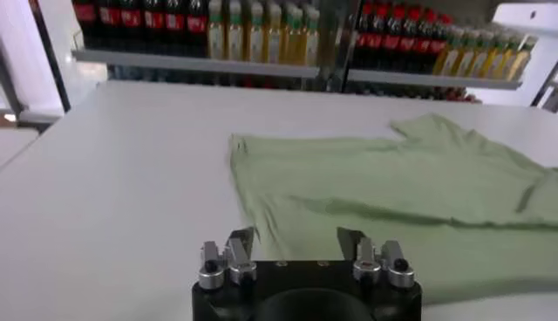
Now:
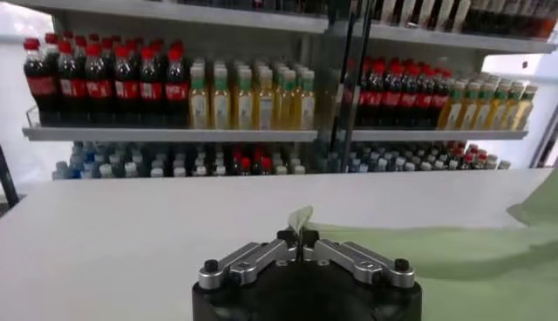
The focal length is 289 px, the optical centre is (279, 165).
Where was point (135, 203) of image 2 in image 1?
[169, 98]
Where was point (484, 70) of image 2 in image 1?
[495, 19]
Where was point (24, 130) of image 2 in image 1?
[72, 52]
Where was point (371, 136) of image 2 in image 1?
[368, 77]
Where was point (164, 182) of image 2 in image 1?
[188, 88]
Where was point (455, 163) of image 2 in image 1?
hidden
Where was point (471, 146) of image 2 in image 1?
[466, 93]
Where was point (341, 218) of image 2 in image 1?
[313, 118]
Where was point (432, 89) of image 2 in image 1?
[430, 34]
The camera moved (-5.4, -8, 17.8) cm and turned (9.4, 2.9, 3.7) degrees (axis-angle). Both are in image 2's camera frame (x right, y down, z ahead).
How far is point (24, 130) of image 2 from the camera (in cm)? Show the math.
In image 1: (72, 52)
Lens distortion: small
Without the rotation = (72, 52) rotated by (-9.4, -2.9, -3.7) degrees = (54, 114)
Shift in x = 54 - 24 = 30 px
Pixels from centre = 54 - 279 = -225 px
Depth = (focal length · move right - pixels from centre · move ahead) / shift = (289 · (-5.4) - (-225) · 17.8) / 30 = (-1560.6 - (-4005)) / 30 = 2444.4 / 30 = 81.5 cm
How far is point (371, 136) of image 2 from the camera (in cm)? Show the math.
In image 1: (368, 77)
Lens distortion: small
Without the rotation = (368, 77) rotated by (-9.4, -2.9, -3.7) degrees = (345, 123)
Shift in x = 345 - 371 = -26 px
Pixels from centre = 345 - 279 = 66 px
Depth = (focal length · move right - pixels from centre · move ahead) / shift = (289 · (-5.4) - 66 · 17.8) / (-26) = (-1560.6 - 1174.8) / (-26) = -2735.4 / (-26) = 105.2 cm
